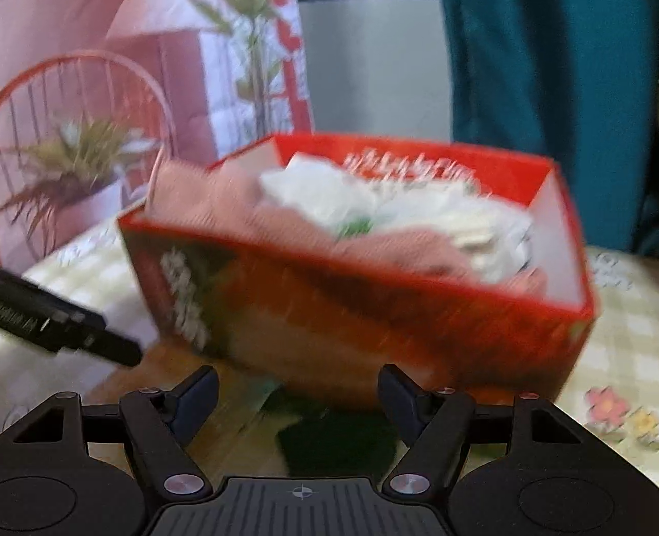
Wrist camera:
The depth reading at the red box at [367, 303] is 18.6 centimetres.
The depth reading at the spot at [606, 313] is 31.5 centimetres.
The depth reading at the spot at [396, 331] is 18.7 centimetres.
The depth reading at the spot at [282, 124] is 98.9 centimetres.
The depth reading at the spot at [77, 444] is 5.7 centimetres.
